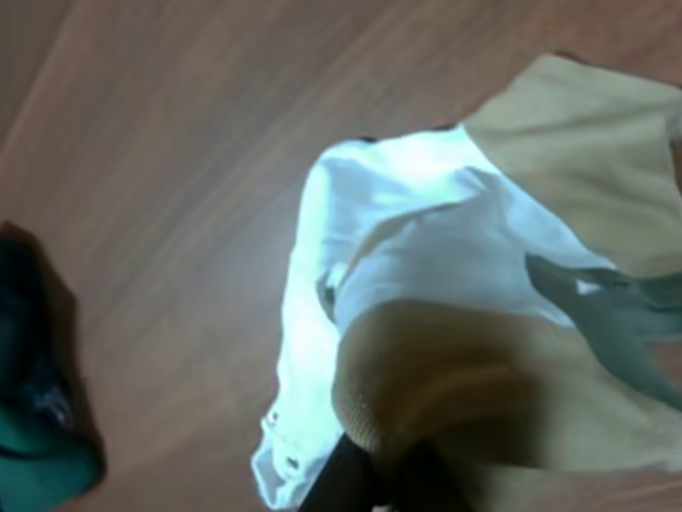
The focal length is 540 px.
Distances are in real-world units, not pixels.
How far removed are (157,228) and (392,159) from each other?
24.5cm

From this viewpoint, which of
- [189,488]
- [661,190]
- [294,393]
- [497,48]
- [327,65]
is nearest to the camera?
[661,190]

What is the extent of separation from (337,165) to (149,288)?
24.5 cm

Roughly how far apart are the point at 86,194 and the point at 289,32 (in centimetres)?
29.0

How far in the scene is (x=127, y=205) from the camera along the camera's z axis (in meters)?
0.48

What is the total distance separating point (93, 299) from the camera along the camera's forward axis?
1.781 ft

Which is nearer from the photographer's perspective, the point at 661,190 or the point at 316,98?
the point at 661,190

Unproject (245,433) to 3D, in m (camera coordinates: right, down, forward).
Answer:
(-0.071, 0.135, 0.418)

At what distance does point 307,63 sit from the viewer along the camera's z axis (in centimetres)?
32.6

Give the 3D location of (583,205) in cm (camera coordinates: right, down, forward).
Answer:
(10.2, -2.1, 21.5)

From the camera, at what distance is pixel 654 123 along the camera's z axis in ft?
0.68

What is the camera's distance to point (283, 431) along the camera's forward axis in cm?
37.4

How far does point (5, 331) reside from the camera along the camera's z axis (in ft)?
1.81

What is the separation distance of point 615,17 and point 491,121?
6.8 cm

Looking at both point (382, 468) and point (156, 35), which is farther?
point (156, 35)

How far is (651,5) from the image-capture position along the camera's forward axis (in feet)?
0.67

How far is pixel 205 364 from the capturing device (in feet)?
1.44

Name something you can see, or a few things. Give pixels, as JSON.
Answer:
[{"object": "tan cloth", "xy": [435, 392]}]
